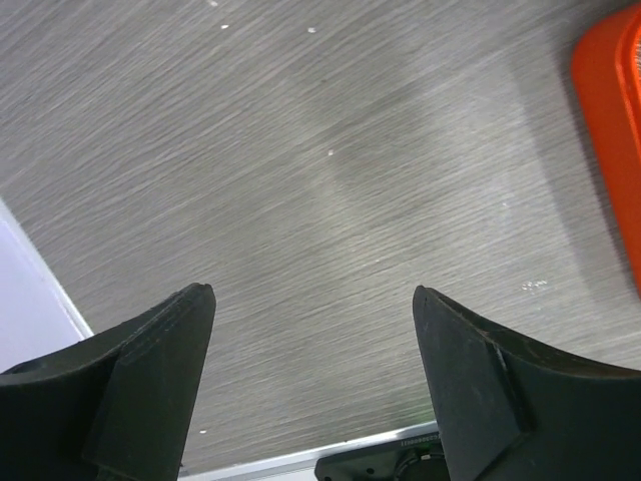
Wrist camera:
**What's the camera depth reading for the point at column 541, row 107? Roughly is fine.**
219 millimeters.

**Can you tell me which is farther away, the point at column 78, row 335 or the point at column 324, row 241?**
The point at column 78, row 335.

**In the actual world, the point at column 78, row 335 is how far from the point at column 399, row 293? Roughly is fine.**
296 millimeters.

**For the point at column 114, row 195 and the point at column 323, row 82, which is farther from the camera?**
The point at column 114, row 195.

